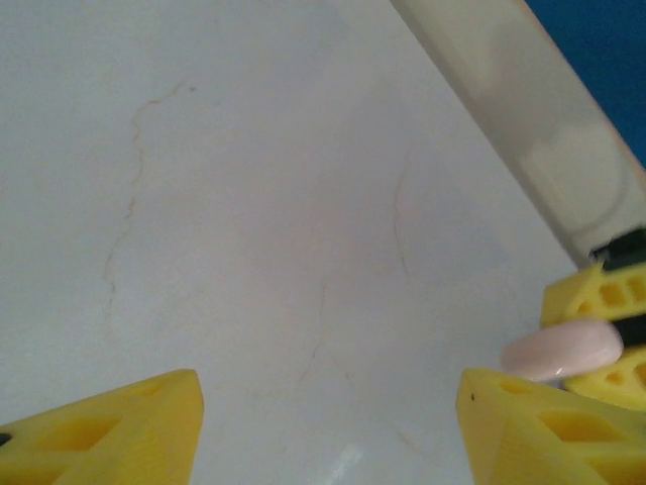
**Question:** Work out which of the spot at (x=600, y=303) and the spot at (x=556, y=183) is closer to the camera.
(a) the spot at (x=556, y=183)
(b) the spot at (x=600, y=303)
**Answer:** b

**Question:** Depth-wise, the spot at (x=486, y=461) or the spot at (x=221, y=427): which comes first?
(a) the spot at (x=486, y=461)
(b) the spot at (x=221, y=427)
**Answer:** a

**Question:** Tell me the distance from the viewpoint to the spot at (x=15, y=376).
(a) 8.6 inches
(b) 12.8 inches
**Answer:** a

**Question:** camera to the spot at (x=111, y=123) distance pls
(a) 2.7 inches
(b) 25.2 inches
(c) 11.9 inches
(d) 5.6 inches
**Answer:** c

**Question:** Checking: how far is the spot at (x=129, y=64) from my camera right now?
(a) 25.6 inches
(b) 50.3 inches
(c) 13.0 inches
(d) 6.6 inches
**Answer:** c

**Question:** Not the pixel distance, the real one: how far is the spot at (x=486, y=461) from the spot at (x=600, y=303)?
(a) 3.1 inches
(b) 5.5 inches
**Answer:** b

